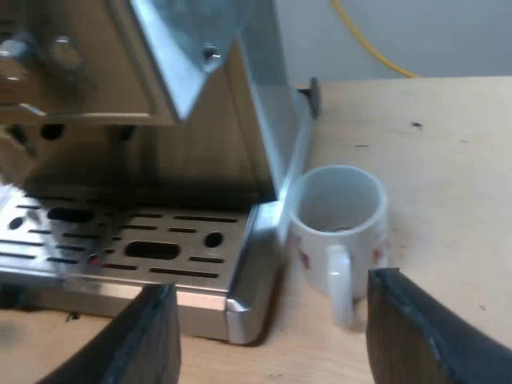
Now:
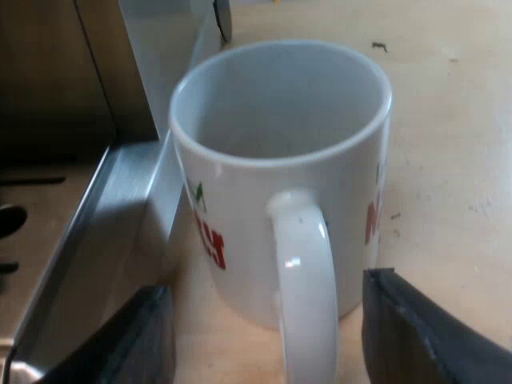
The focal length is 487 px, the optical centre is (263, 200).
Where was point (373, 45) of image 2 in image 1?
[413, 124]
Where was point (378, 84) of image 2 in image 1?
[381, 197]
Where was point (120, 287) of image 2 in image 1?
[264, 273]
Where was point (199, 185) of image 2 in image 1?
[299, 237]
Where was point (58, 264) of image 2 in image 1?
[239, 261]
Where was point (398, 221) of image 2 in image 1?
[403, 249]
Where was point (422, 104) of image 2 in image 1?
[435, 174]
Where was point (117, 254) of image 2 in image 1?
[262, 259]
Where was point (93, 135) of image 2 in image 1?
[249, 196]
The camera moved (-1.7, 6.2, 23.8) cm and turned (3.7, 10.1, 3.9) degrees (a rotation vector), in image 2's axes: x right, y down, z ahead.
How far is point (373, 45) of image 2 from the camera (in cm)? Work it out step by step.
In image 1: (413, 124)
Lens distortion: small
With the camera's turn undone = (413, 124) rotated by (-3.7, -10.1, -3.9) degrees = (318, 151)
Parallax in y = 151 − 45 = 106 px
Pixels from centre = 151 − 200 = -49 px
Depth = (focal length × move down − pixels from centre × move ahead) ÷ parallax = (487 × 6.2 − (-49) × 23.8) ÷ 106 = (3019.4 − (-1166.2)) ÷ 106 = 4185.6 ÷ 106 = 39.5 cm
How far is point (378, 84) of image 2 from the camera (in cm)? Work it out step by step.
In image 1: (381, 197)
Lens distortion: small
With the camera's turn undone = (381, 197) rotated by (-3.7, -10.1, -3.9) degrees = (294, 223)
Parallax in y = 223 − 84 = 139 px
Pixels from centre = 223 − 200 = 23 px
Depth = (focal length × move down − pixels from centre × move ahead) ÷ parallax = (487 × 6.2 − 23 × 23.8) ÷ 139 = (3019.4 − 547.4) ÷ 139 = 2472 ÷ 139 = 17.8 cm
